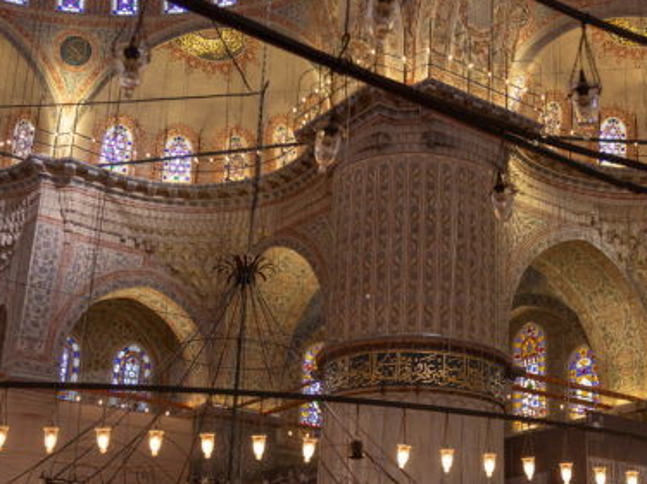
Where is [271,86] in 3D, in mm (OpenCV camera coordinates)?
(-988, -3093, 22326)

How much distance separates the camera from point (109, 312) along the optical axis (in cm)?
2280

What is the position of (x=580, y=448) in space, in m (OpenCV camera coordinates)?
(3.96, 3.21, 16.54)

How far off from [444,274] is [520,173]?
3.71 meters

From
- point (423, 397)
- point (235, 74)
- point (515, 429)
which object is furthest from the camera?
point (235, 74)

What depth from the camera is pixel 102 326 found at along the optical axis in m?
22.8

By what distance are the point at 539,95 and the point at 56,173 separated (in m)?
8.97

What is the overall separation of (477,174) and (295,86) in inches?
244

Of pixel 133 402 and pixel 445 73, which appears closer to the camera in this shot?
pixel 445 73

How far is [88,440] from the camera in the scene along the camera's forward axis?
1986cm

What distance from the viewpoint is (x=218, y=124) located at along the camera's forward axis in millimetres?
22773

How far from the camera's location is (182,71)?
2277cm

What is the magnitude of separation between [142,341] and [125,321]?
565mm

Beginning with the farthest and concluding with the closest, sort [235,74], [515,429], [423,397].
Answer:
[235,74] → [515,429] → [423,397]

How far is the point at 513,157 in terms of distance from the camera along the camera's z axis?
60.9ft

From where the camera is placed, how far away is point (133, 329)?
2311 centimetres

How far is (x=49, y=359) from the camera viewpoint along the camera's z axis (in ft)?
65.7

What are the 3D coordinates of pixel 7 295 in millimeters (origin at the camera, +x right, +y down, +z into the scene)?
(-5587, 970, 20847)

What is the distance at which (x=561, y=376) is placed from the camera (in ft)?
71.2

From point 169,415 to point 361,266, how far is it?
6.14 m

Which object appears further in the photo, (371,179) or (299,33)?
(299,33)

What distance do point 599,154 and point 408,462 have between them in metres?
11.6

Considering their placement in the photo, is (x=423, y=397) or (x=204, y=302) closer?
(x=423, y=397)
